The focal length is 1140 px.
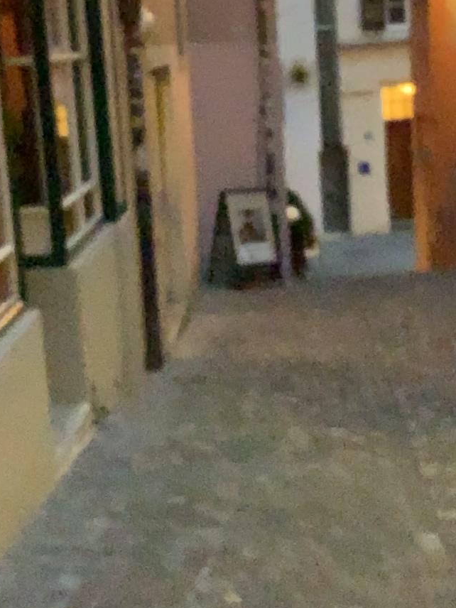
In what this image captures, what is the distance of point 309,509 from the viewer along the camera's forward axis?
14.3 ft

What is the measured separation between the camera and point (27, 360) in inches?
180

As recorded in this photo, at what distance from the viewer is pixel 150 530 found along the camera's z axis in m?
4.16

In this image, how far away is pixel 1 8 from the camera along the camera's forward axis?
14.9 feet

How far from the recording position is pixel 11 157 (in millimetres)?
4771

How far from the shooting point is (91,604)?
349cm

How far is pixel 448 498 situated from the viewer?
14.7ft
